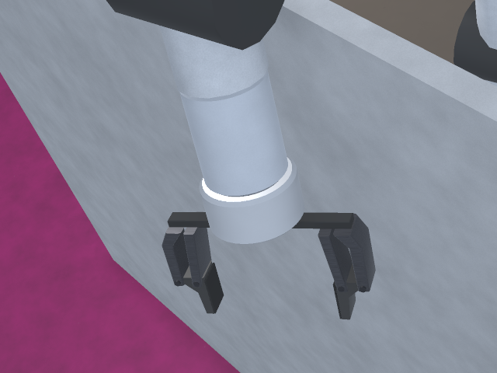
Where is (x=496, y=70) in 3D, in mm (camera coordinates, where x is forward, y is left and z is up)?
(926, -236, 110)

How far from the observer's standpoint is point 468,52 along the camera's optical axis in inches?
36.75

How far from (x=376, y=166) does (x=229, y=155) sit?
0.123 metres

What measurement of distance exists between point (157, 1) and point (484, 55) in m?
0.471

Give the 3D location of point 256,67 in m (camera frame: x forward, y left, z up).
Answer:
(0.581, -0.005, 0.070)

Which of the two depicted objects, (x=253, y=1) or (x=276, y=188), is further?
(x=276, y=188)

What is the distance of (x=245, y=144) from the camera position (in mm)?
598

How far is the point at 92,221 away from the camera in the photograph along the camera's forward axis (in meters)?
1.706

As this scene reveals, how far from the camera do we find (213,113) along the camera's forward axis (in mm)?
586

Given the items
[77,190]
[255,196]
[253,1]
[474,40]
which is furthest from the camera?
[77,190]

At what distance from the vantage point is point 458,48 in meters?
0.938

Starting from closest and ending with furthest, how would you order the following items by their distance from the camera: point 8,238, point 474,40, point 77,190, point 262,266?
point 474,40 < point 262,266 < point 77,190 < point 8,238

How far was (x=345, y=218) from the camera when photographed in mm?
639

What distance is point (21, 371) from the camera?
1.711 m

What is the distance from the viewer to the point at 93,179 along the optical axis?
57.08 inches

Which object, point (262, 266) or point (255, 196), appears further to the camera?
point (262, 266)

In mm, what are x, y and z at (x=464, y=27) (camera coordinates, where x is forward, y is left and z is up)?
(932, -206, 152)

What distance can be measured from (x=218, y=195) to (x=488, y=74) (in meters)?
0.414

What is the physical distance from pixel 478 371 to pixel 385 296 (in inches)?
3.93

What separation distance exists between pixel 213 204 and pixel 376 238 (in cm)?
18.5

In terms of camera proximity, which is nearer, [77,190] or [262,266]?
[262,266]

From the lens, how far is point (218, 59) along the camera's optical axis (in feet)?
1.851

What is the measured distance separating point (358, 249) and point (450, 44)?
1.718ft
